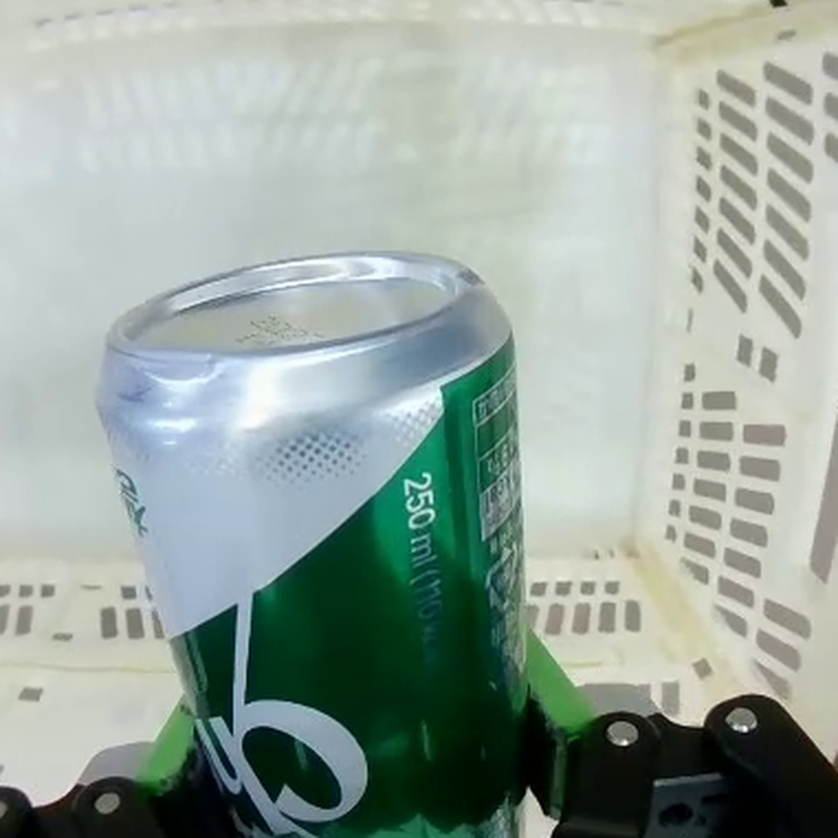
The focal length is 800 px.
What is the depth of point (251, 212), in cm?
31.7
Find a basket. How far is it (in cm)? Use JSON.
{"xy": [713, 146], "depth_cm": 25.3}
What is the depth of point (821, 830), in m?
0.076
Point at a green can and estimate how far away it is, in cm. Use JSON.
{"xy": [309, 416], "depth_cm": 8.1}
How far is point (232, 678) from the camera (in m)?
0.097
